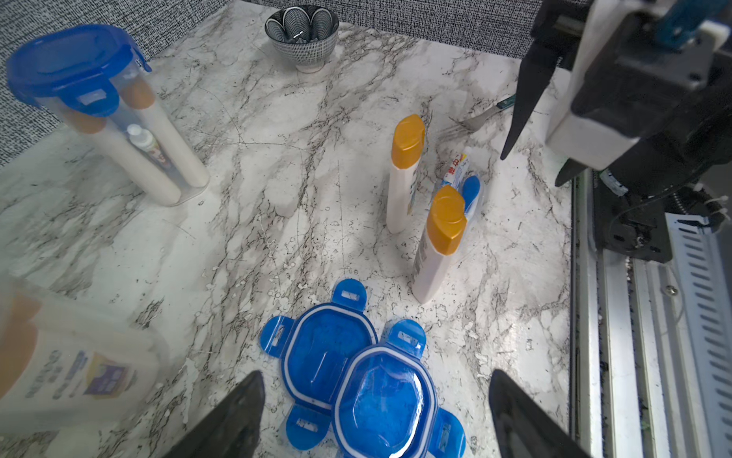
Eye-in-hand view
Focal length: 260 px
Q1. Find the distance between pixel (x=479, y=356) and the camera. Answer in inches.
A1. That's 9 in.

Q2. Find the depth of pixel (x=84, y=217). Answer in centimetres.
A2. Maybe 30 cm.

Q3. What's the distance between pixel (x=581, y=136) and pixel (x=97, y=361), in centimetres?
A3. I'd say 30 cm.

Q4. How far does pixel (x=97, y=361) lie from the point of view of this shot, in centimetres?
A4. It's roughly 18 cm from the lens.

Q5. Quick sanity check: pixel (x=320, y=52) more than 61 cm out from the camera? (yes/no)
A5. No.

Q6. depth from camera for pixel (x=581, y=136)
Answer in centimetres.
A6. It's roughly 12 cm from the lens.

